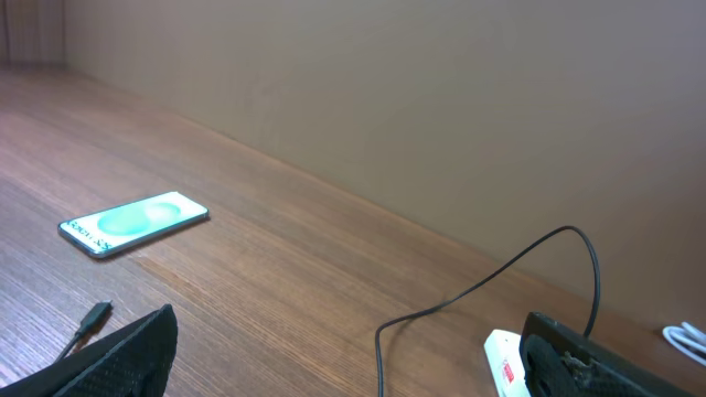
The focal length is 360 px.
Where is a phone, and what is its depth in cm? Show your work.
Location: (134, 224)
Edge pixels: (73, 243), (203, 206)
Size in pixels = sqrt((203 - 73)^2 + (243 - 206)^2) = 135 px
Real size: about 14.6 cm
Distance = focal length * real size / size in pixels = 360 * 14.6 / 135 = 38.9 cm
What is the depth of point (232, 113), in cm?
73.2
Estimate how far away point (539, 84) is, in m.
0.514
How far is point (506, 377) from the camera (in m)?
0.313
